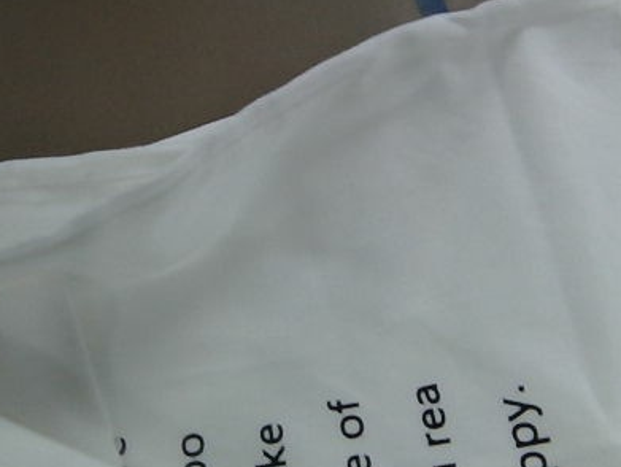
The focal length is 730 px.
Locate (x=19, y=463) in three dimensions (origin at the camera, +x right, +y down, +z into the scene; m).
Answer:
(-0.076, 0.060, 0.192)

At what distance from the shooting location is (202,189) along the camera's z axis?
0.227 metres

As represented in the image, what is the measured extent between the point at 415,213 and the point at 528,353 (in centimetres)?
5.2

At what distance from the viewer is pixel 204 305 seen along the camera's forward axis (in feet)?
0.722

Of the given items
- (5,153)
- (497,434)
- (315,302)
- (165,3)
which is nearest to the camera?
(497,434)

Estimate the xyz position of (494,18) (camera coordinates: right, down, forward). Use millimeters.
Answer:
(56, -65, 221)

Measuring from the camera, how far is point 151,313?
220 millimetres

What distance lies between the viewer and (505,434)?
19.7 cm

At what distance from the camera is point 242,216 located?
0.225m

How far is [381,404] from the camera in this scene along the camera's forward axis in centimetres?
20.7

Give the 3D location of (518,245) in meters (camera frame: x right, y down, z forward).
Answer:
(0.060, 0.003, 0.213)

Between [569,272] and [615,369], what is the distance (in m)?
0.029

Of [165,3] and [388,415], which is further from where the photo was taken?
[165,3]

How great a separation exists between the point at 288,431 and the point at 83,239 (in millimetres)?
84

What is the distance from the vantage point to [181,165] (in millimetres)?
228

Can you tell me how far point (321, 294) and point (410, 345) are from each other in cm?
3.0

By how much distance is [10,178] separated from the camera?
0.778 feet

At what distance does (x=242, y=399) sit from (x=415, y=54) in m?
0.115

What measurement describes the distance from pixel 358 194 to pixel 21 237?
0.341 feet

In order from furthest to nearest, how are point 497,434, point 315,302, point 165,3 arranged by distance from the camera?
point 165,3 > point 315,302 > point 497,434

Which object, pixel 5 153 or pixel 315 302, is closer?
pixel 315 302

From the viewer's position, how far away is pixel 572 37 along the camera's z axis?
0.225 m

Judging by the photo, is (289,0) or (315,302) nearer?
(315,302)
